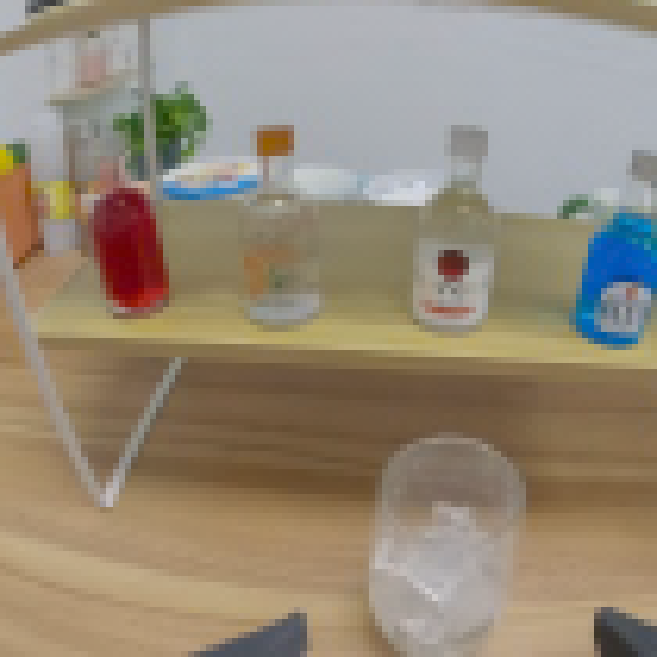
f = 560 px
The orange cap near x=272, y=140 is at a depth of 0.237 metres.
Checking the point at x=184, y=90 against the blue bottle near x=622, y=272, the one with less depth is the blue bottle near x=622, y=272.
Relative to the camera, the red label near x=453, y=247 sits at a depth of 0.240 metres.
Along the camera's viewing axis, the point at x=534, y=610 is 0.290 metres out.
In the comparison between the point at x=309, y=15 and the point at x=372, y=159, the closer to the camera is the point at x=309, y=15.
From the lens, the point at x=572, y=272 is about 0.324 metres away.
From the lens, the point at x=259, y=578 is about 0.326 metres away.
